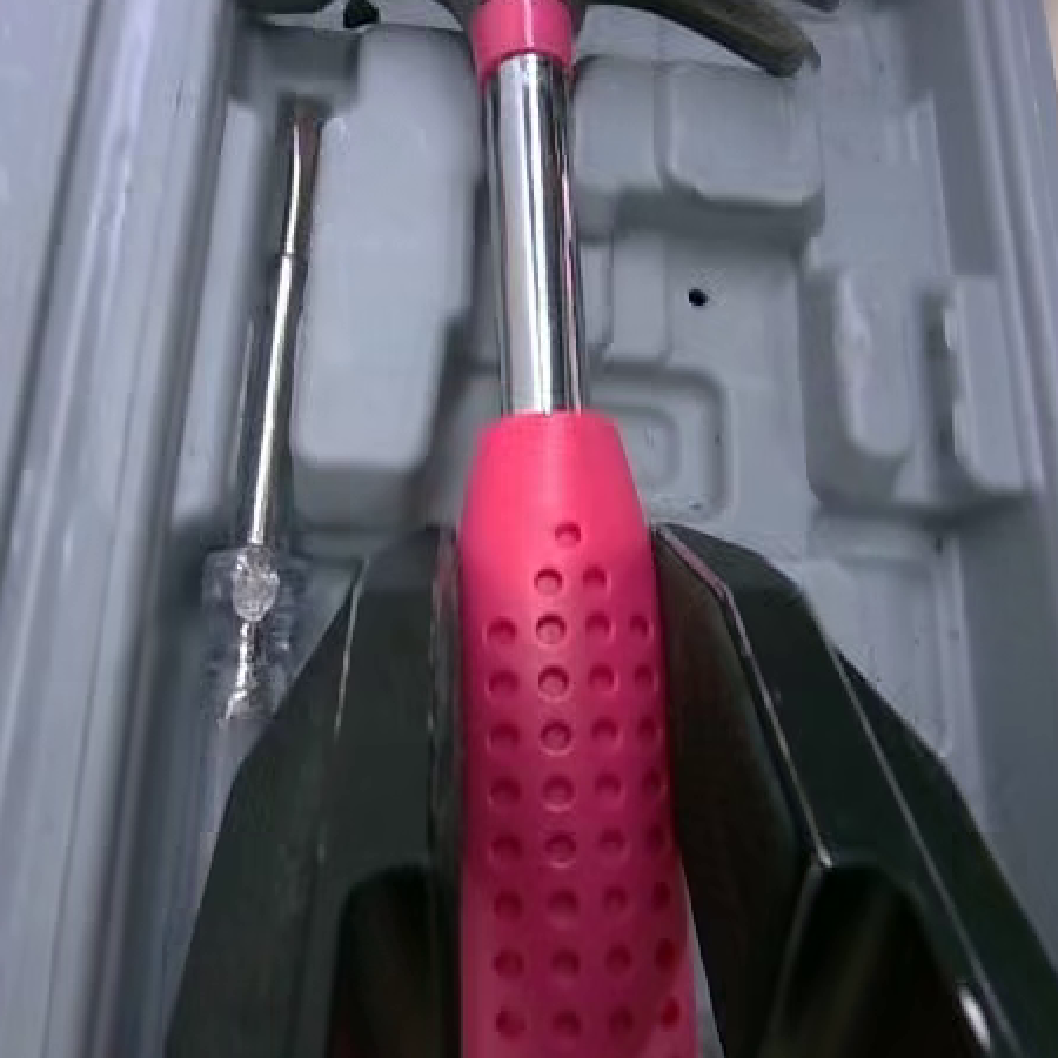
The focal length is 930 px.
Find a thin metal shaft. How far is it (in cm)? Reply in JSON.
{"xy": [530, 201], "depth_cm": 10.6}
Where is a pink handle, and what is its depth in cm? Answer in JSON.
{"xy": [577, 965], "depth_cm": 8.0}
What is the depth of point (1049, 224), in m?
0.120
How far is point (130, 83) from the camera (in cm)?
11.0
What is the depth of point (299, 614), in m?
0.112
